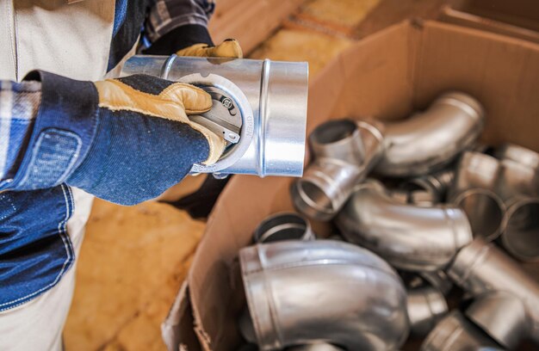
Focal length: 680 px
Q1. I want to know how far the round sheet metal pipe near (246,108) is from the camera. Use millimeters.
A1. 873 millimeters.

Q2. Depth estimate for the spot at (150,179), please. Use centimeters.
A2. 82.1 centimeters.

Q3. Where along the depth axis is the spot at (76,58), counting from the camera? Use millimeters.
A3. 932 millimeters.

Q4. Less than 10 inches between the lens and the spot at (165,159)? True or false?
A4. False.

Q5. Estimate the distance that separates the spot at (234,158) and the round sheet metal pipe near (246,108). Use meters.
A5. 0.069 meters.

